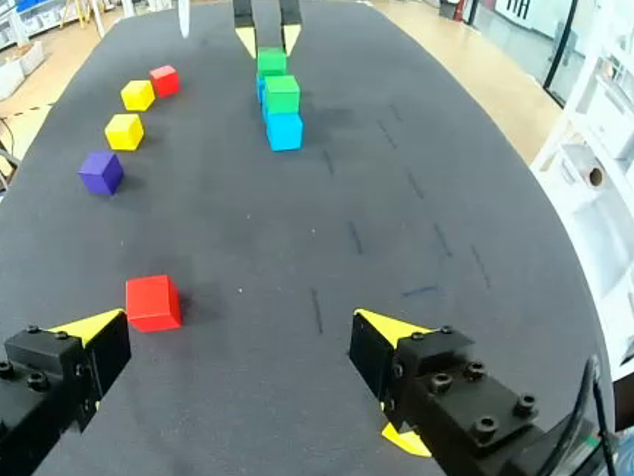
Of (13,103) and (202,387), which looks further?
(13,103)

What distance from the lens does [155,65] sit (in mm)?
390

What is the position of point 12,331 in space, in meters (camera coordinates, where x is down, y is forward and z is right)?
(0.093, 0.157, -0.248)

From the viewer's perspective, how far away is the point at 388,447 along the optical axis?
6.81 inches

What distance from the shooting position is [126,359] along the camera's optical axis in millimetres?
91

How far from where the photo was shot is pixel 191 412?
16.8 cm

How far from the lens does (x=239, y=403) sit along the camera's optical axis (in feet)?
0.582

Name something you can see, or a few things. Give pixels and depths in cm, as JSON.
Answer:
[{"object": "red cube", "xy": [151, 302], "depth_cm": 17.4}]

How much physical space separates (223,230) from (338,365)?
0.458ft

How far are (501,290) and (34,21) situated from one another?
5098 millimetres

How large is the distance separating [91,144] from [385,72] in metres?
0.434

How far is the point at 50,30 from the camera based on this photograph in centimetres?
233.6

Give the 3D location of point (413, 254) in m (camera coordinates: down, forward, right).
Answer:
(0.015, 0.257, 0.083)

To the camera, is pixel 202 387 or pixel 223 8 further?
pixel 223 8

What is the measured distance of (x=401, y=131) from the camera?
1.143ft

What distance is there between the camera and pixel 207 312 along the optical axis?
207 mm

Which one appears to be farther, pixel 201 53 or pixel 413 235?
pixel 201 53

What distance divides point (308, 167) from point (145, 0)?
3.484m
